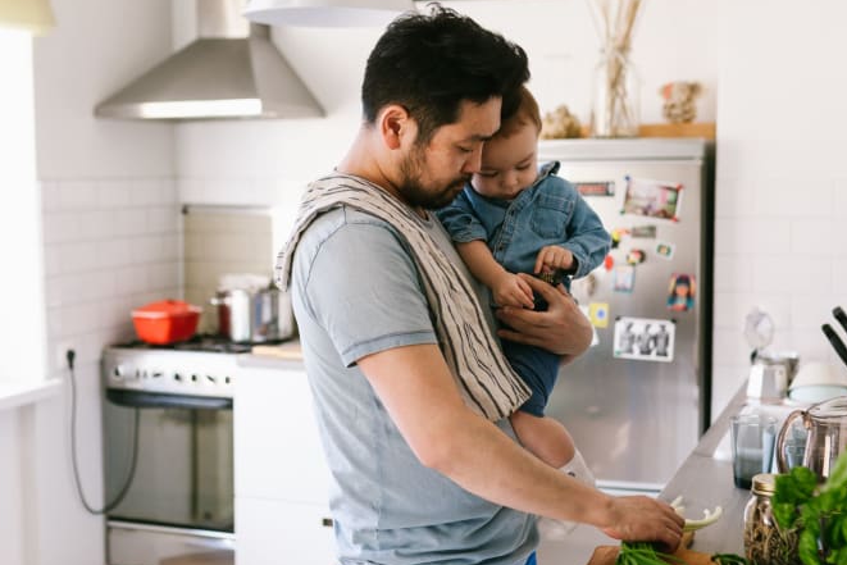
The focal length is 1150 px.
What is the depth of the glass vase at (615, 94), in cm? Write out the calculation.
Edge pixels: (617, 53), (616, 137)
Physical size ~ 28.7 cm
Size in the image = sqrt((617 - 616)**2 + (137 - 53)**2) = 84 px
Depth = focal length * physical size / size in the image = 1150 * 28.7 / 84 = 392.9 cm
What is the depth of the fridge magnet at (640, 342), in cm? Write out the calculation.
Edge pixels: (612, 340), (675, 339)
Physical size ~ 19.9 cm
Size in the image = sqrt((675 - 612)**2 + (340 - 339)**2) = 63 px
Depth = focal length * physical size / size in the image = 1150 * 19.9 / 63 = 363.3 cm
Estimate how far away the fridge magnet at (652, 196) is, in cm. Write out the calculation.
Edge pixels: (623, 195), (679, 203)
Physical size ~ 17.9 cm
Size in the image = sqrt((679 - 623)**2 + (203 - 195)**2) = 57 px
Depth = focal length * physical size / size in the image = 1150 * 17.9 / 57 = 361.1 cm
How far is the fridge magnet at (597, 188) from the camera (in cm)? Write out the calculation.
Edge pixels: (575, 187), (615, 187)
Physical size ~ 12.7 cm
Size in the image = 615 - 575 = 40 px
Depth = focal length * physical size / size in the image = 1150 * 12.7 / 40 = 365.1 cm
